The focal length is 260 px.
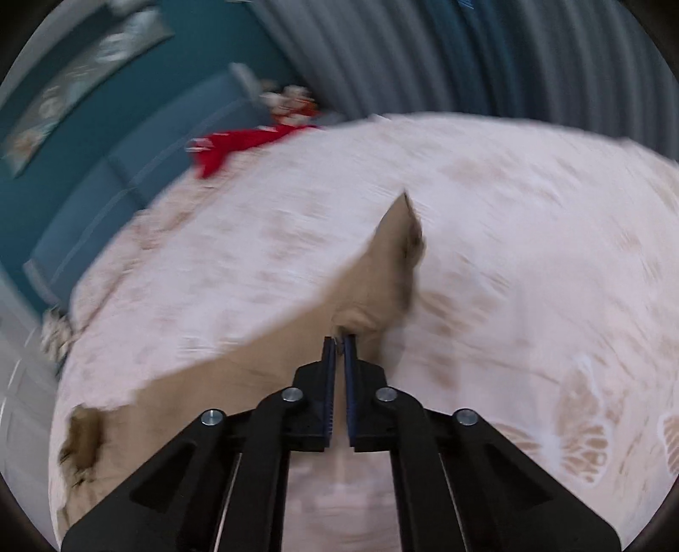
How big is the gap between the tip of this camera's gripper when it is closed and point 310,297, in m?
0.142

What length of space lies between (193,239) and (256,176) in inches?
11.96

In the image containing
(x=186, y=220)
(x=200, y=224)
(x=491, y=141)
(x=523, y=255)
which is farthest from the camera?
(x=186, y=220)

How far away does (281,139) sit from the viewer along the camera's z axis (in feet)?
3.511

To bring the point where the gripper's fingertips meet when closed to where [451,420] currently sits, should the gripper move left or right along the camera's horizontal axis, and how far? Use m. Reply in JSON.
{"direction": "right", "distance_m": 0.034}

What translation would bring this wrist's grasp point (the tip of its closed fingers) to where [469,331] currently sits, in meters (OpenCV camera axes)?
(0.090, 0.003, 0.036)

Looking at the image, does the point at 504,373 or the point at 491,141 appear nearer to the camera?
the point at 504,373

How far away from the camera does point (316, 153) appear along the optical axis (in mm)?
657

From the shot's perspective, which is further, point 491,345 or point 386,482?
point 491,345

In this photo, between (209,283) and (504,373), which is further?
(209,283)

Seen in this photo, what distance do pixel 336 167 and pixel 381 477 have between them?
1.681 feet

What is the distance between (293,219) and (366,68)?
1.125m

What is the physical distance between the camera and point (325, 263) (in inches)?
11.65

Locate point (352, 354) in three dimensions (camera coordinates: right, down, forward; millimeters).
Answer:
(5, 33, 108)

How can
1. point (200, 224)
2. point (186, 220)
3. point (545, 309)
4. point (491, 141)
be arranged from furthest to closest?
1. point (186, 220)
2. point (200, 224)
3. point (491, 141)
4. point (545, 309)

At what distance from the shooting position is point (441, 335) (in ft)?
0.571

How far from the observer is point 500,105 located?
2.195 ft

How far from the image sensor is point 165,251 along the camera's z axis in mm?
723

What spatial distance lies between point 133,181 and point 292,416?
1626mm

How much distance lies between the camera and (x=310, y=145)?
77.2 centimetres

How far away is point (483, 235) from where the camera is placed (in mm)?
215

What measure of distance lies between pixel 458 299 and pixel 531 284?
0.062 m

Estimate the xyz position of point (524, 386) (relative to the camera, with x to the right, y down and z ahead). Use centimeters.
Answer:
(11.3, 6.7, 12.0)

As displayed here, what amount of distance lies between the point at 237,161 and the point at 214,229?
0.589m

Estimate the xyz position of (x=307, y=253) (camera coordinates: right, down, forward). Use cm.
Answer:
(-4.1, -2.8, 32.6)

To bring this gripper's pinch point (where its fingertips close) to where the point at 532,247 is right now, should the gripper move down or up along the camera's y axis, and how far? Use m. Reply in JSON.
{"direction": "up", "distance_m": 0.061}

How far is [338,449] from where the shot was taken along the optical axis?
145 millimetres
